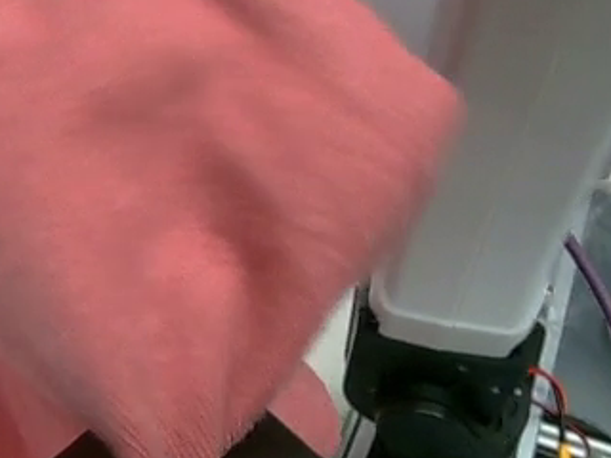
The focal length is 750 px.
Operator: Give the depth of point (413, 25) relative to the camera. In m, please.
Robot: Around 0.581 m.
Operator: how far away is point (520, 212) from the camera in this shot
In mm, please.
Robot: Estimated at 235 mm.
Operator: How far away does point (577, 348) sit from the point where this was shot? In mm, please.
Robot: Looks like 449 mm.
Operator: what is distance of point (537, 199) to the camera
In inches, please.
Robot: The depth is 9.0 in.
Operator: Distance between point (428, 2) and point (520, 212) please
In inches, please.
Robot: Looks like 14.4 in.
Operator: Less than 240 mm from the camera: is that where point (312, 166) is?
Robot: Yes
